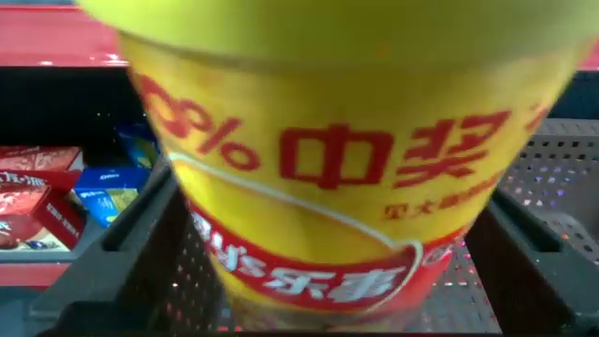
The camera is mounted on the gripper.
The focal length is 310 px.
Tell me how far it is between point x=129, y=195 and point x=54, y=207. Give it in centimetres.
I get 14.4 cm.
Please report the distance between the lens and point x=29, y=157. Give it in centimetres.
Approximately 53.6 cm.
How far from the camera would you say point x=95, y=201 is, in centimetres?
Looks like 48.9 cm.
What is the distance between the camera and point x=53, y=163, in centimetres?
Its depth is about 52.8 cm.
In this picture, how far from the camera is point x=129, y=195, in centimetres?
Roughly 48.3 cm.
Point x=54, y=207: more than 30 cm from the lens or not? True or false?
true
